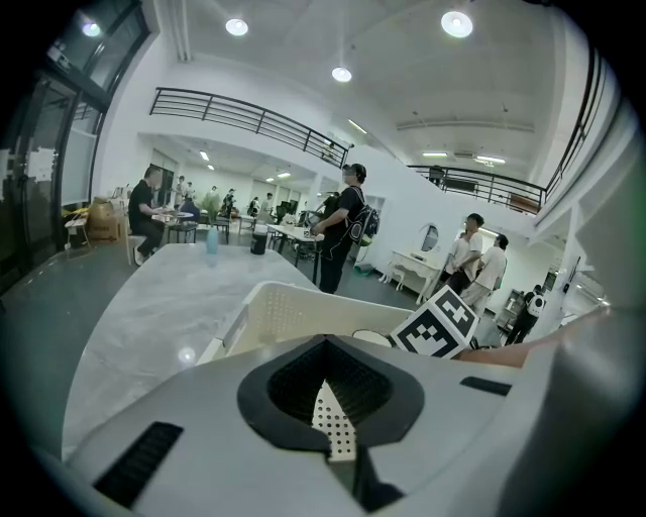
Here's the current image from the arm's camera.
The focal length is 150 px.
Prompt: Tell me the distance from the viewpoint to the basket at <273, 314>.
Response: Approx. 30.1 centimeters.

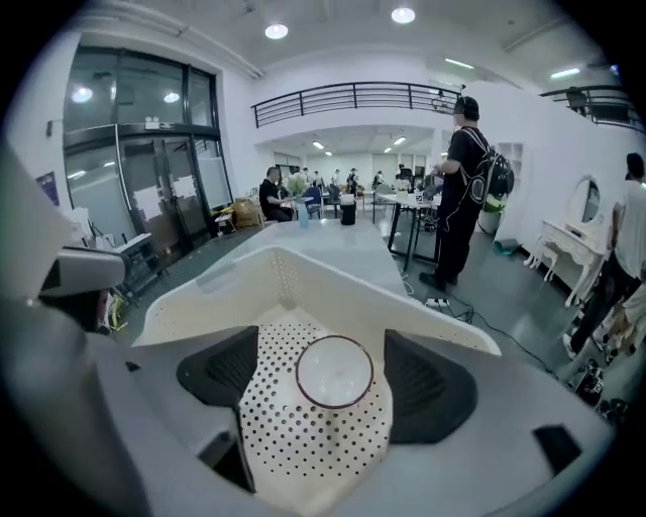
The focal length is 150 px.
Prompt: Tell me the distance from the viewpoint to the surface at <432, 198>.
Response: Approx. 114.0 centimeters.

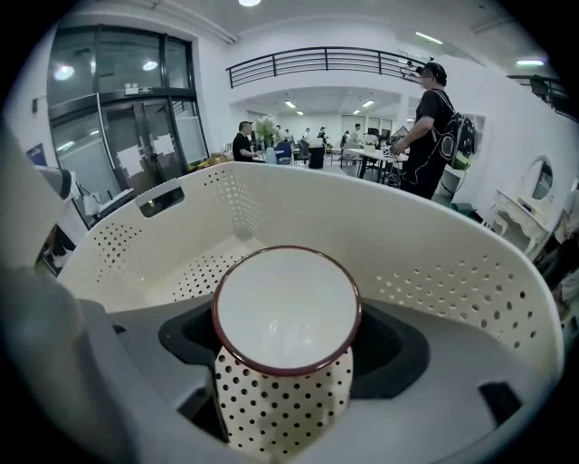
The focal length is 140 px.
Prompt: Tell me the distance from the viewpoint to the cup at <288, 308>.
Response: Approx. 7.8 centimeters.

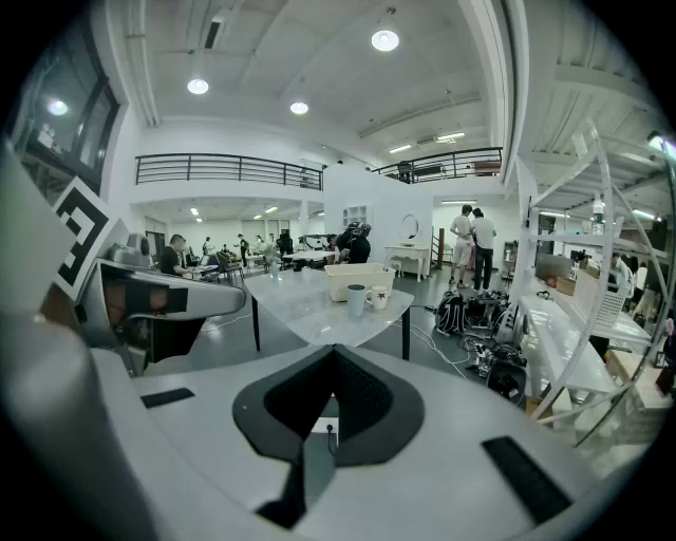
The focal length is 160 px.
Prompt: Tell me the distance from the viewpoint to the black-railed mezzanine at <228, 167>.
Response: Approx. 353.0 centimeters.

